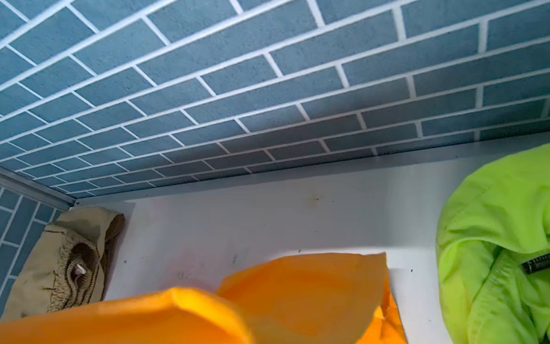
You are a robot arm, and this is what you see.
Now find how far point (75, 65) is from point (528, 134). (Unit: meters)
Straight line: 0.545m.

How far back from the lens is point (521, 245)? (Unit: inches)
I'd estimate 10.3in.

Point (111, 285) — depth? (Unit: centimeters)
Around 59.5cm.

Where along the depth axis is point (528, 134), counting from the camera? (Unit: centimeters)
Approximately 38.7cm.

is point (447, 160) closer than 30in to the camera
Yes

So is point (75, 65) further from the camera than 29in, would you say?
No

